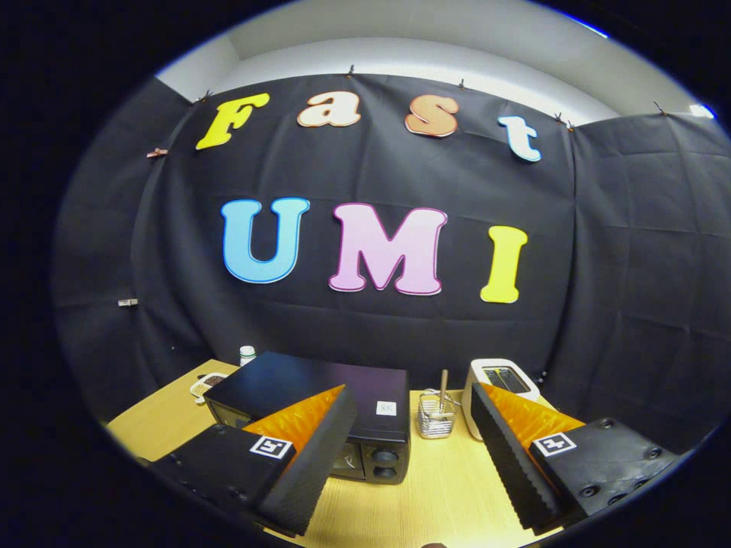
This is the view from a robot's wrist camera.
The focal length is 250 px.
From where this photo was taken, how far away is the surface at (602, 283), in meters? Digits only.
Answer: 0.685
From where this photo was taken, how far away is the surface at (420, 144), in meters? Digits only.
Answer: 0.822
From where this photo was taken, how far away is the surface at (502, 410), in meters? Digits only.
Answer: 0.088
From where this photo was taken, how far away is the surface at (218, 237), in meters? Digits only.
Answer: 0.843
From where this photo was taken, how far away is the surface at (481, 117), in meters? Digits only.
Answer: 0.812
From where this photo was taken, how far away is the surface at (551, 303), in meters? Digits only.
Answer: 0.846
